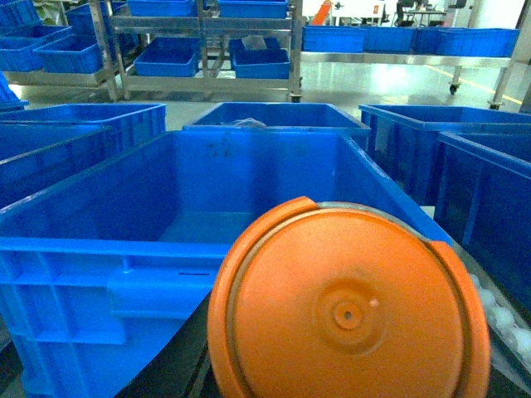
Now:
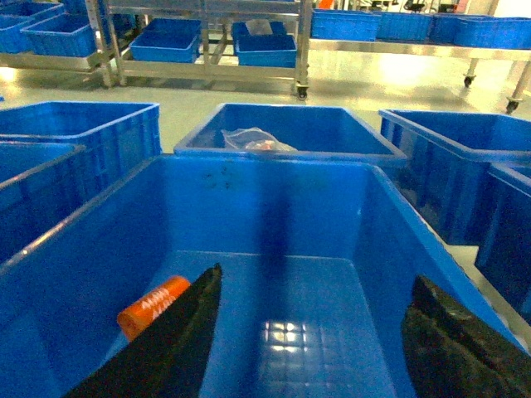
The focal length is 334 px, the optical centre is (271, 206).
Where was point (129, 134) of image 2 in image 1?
[142, 126]
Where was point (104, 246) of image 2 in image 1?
[134, 186]
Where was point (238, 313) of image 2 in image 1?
hidden
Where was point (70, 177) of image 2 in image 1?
[99, 150]
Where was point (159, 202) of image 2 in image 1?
[171, 168]
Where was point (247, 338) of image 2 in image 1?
hidden
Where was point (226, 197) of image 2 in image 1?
[226, 164]
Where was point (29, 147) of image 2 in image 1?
[66, 128]
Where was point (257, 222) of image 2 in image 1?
[251, 185]
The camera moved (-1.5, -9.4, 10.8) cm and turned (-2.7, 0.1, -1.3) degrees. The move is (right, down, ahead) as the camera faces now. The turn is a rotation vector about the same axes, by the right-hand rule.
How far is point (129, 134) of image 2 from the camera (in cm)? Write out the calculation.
Same point in image 1: (142, 126)
Lens distortion: small
Without the rotation = (142, 126) rotated by (2.7, -0.1, 1.3) degrees = (142, 106)
Parallax in y = 106 - 134 = -28 px
Pixels from centre = 106 - 206 = -100 px
Depth = (focal length · move down - pixels from centre · move ahead) / parallax = (334 · (-9.4) - (-100) · 10.8) / (-28) = (-3139.6 - (-1080)) / (-28) = -2059.6 / (-28) = 73.6 cm
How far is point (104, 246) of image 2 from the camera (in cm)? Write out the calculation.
Same point in image 1: (134, 186)
Lens distortion: small
Without the rotation = (134, 186) rotated by (2.7, -0.1, 1.3) degrees = (133, 167)
Parallax in y = 167 - 246 = -79 px
Pixels from centre = 167 - 206 = -39 px
Depth = (focal length · move down - pixels from centre · move ahead) / parallax = (334 · (-9.4) - (-39) · 10.8) / (-79) = (-3139.6 - (-421.2)) / (-79) = -2718.4 / (-79) = 34.4 cm
